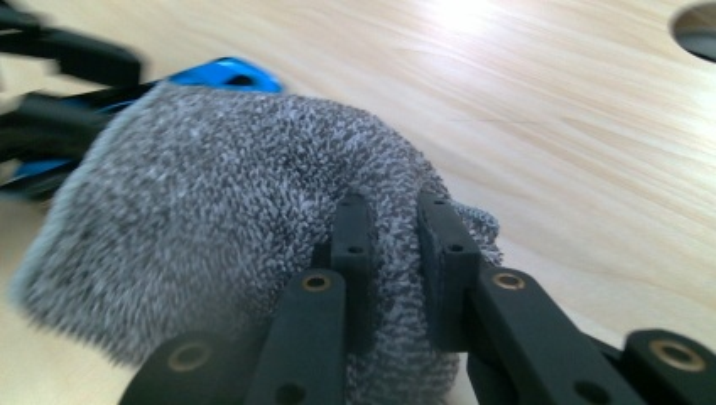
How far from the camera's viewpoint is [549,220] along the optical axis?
15.0 cm

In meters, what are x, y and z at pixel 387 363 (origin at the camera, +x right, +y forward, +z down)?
(0.006, 0.078, 0.034)

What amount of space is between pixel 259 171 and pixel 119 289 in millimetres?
43

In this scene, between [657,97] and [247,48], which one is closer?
[657,97]

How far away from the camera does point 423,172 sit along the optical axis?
10.6 centimetres

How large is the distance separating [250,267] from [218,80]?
139 mm

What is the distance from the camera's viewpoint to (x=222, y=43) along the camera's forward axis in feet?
0.818

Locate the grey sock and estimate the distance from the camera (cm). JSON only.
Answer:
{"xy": [220, 228], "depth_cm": 9.0}

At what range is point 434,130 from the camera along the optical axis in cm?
18.2

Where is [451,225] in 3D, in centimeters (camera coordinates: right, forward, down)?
(2.1, 8.2, 0.5)

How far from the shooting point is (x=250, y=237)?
3.56 inches

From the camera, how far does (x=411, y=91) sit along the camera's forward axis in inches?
7.76

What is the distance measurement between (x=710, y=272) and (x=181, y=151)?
0.180 metres

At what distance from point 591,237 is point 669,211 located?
0.106 feet

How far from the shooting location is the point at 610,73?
0.592ft

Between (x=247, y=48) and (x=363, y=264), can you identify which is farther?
(x=247, y=48)

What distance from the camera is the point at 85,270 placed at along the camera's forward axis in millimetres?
86

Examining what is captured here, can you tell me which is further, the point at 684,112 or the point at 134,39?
the point at 134,39
